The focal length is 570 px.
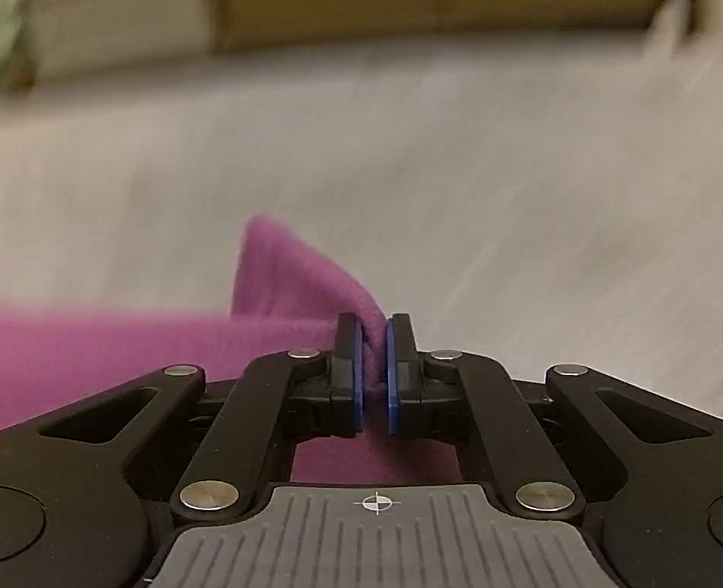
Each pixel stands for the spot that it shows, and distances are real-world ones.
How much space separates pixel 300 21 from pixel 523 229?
3.962ft

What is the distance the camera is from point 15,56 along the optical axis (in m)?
1.556

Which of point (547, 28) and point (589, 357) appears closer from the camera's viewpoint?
point (589, 357)

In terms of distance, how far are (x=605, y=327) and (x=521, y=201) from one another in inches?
4.25

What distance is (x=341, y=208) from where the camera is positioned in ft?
1.191

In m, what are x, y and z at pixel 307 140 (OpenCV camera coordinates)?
(-0.042, -0.117, 0.425)

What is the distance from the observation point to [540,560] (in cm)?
5.3

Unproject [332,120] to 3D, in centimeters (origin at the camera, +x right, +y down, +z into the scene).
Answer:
(-2.4, -13.8, 44.1)

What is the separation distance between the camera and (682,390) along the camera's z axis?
22.2cm

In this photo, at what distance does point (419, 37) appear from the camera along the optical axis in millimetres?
1331

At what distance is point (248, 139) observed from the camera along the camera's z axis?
0.441 m

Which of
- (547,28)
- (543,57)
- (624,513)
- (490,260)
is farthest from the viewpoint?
(547,28)

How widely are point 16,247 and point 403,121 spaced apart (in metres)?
0.321

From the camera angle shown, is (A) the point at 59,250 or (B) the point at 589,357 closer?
(B) the point at 589,357

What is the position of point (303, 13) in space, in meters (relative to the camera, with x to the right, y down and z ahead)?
(-0.151, -0.694, 1.292)

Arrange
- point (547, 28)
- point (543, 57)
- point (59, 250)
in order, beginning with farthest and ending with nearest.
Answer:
point (547, 28), point (543, 57), point (59, 250)

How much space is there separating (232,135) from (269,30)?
1034mm

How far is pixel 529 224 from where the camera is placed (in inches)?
12.42

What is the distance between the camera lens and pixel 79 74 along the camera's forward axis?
1443mm

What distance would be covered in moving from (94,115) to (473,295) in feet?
1.474

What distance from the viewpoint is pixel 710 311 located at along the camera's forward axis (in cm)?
24.9

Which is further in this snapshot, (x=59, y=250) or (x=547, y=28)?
(x=547, y=28)

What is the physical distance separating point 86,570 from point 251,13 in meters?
1.462
